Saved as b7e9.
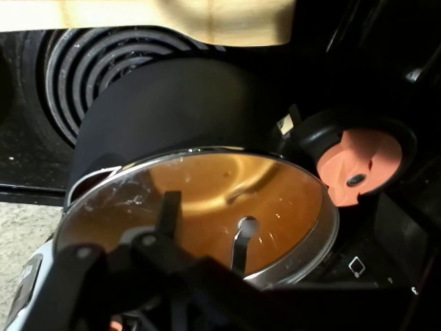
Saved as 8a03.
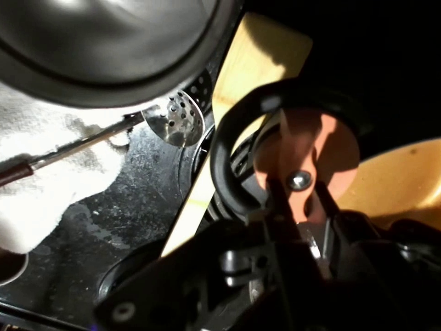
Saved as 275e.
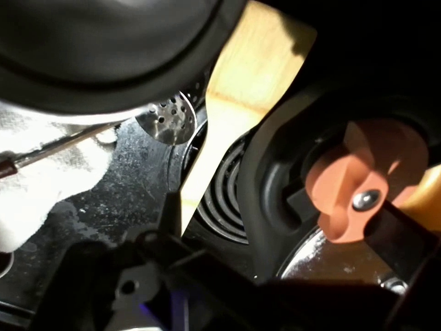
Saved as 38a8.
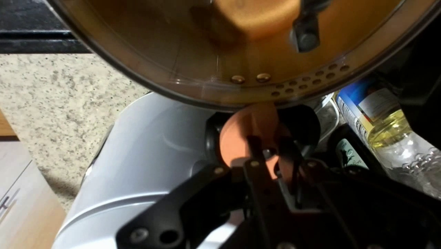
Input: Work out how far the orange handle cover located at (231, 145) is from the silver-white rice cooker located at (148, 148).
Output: That's roughly 11.6 centimetres.
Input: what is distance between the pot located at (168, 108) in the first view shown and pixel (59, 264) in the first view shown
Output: Somewhere around 16.0 centimetres.
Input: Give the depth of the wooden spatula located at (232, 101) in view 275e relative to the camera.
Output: Around 26.4 centimetres.
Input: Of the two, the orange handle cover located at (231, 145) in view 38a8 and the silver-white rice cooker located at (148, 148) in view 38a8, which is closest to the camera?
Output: Going with the orange handle cover.
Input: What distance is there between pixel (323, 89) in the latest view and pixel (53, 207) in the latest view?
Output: Just about 126.2 centimetres.
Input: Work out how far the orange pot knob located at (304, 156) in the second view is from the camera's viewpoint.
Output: Roughly 16.0 centimetres from the viewpoint.
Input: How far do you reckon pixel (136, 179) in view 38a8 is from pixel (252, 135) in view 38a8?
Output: approx 11.3 centimetres
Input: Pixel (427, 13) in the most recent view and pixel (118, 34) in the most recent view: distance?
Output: I'd say 17.3 centimetres.
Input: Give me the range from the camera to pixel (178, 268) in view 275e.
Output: About 9.1 centimetres.
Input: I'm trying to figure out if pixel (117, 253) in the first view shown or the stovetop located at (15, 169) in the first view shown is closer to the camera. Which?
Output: pixel (117, 253) in the first view shown
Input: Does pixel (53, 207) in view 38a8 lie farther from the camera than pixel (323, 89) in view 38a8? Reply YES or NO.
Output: YES
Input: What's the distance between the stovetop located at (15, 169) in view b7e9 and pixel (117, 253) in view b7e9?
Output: Estimated: 33.9 centimetres.
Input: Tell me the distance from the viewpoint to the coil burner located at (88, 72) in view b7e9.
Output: The camera is 32.3 centimetres from the coil burner located at (88, 72) in view b7e9.
